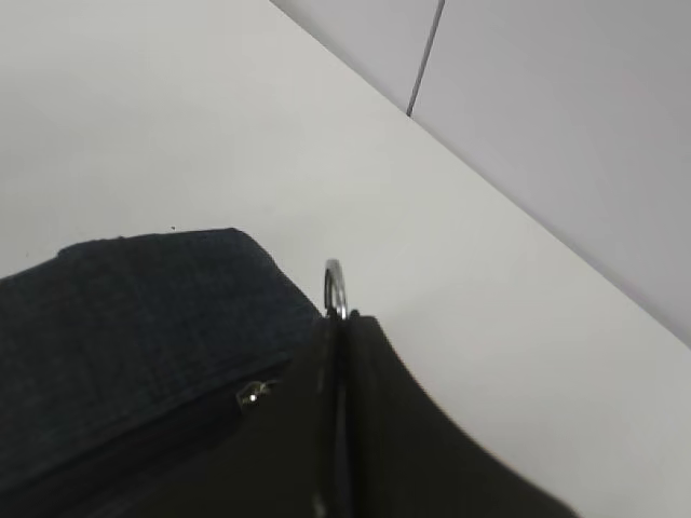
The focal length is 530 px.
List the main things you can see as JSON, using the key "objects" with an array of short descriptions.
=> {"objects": ["dark cloth item", "small shiny metal piece on the cloth item", "black gripper", "white surface", "grey area beyond the surface"]}
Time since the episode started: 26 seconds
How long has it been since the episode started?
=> It has been 26 seconds since the episode started.
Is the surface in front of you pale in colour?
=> Yes, it's pale.
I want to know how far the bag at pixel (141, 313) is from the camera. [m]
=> 0.128 m.
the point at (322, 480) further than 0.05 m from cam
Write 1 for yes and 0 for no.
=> 1
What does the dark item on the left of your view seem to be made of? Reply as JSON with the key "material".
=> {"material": "fabric"}
